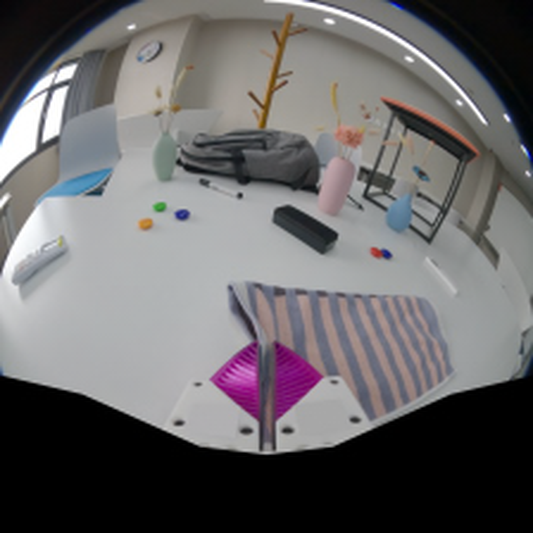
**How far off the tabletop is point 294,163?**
85 mm

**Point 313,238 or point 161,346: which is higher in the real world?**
point 313,238

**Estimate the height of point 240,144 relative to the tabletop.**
109 mm

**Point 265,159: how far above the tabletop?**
82 mm

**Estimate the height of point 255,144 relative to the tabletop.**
115 mm

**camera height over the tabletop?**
199 mm

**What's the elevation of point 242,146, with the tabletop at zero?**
104 mm

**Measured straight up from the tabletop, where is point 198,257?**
0 mm

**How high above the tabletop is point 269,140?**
133 mm

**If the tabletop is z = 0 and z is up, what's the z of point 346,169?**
130 mm

